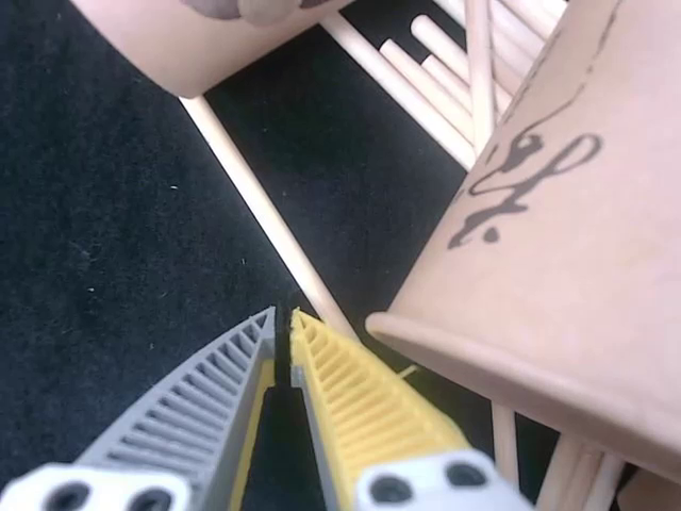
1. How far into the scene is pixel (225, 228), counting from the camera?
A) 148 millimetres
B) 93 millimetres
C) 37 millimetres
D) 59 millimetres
A) 148 millimetres
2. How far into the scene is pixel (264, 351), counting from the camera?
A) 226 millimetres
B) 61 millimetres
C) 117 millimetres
C) 117 millimetres
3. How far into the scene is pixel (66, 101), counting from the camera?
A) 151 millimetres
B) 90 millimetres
A) 151 millimetres
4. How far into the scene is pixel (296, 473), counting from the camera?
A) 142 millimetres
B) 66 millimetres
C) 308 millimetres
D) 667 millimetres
A) 142 millimetres
